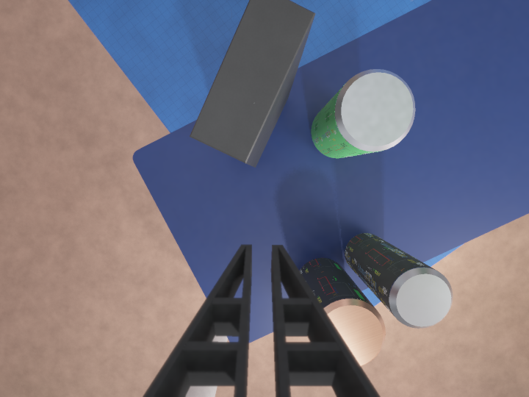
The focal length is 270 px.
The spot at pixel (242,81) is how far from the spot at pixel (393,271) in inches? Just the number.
7.7
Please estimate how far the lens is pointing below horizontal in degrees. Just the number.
84
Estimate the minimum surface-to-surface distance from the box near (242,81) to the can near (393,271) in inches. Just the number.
6.0
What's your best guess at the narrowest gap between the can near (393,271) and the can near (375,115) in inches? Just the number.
3.9
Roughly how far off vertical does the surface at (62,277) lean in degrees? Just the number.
90
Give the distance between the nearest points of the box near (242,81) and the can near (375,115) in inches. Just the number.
1.6
